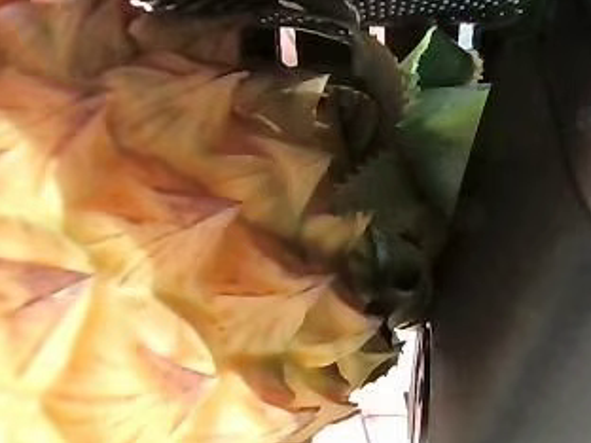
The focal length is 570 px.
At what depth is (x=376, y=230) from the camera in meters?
0.08

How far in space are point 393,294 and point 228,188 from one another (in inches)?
1.11

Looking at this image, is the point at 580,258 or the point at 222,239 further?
the point at 222,239

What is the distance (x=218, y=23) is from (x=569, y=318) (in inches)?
2.39

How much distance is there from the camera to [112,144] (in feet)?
0.27

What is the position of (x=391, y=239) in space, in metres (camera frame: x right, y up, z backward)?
(0.014, -0.003, -0.084)

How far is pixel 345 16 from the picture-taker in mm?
78

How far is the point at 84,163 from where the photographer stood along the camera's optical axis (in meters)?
0.08

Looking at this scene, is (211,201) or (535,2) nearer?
(535,2)

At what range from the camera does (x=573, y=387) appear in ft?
0.22

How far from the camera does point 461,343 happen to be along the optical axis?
76mm

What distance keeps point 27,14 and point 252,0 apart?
3.1 centimetres

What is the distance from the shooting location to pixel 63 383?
7.8 centimetres

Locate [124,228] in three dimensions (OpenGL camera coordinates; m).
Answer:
(-0.022, -0.001, -0.080)

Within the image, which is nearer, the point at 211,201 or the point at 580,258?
the point at 580,258

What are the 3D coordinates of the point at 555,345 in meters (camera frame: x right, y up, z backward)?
(0.031, -0.015, -0.065)

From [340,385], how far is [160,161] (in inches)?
1.65

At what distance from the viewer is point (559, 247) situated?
5.8 centimetres

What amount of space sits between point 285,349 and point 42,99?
0.153 feet

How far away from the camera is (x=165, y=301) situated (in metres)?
0.08
